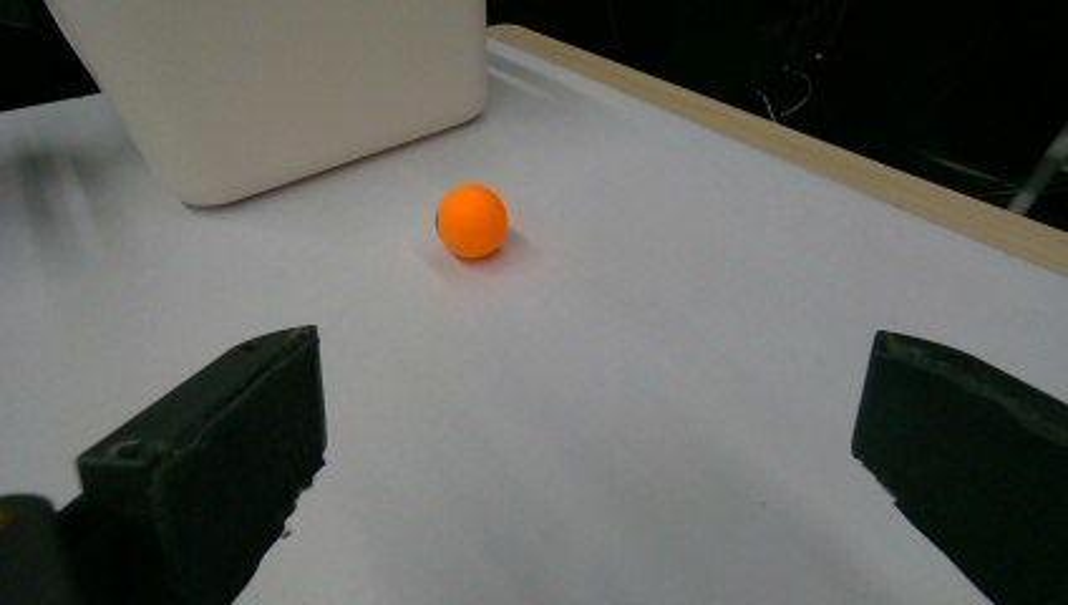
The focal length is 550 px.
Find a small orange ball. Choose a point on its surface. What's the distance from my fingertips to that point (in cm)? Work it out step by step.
Where the fingertips would meet: at (576, 334), depth ≈ 11.2 cm
Small orange ball: at (472, 213), depth ≈ 29.0 cm
Forward = object depth − fingertip depth = 29.0 − 11.2 = 17.8 cm
Right of the fingertips ≈ -4.1 cm
Down from the fingertips ≈ -5.4 cm
Total distance = √(forward² + right² + down²) = √(17.8² + (-4.1)² + (-5.4)²) = 19.0 cm
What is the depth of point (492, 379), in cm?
24.7
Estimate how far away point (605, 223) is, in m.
0.335
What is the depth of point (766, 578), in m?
0.181
